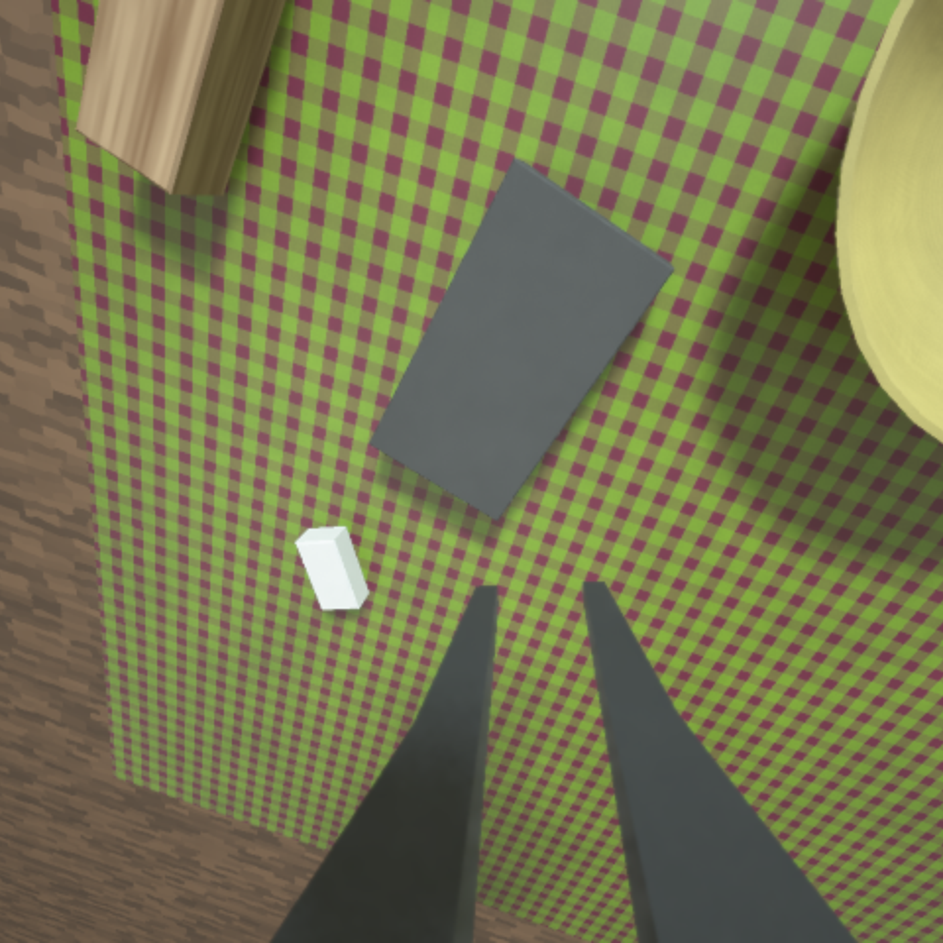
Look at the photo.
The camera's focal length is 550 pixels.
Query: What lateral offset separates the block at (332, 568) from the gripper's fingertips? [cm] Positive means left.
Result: +11.0
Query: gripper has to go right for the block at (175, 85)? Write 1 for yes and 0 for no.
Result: 0
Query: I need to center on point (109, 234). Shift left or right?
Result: left
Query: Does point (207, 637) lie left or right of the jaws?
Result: left
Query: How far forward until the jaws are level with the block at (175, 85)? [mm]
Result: 82
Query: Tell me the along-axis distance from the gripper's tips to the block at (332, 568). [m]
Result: 0.125
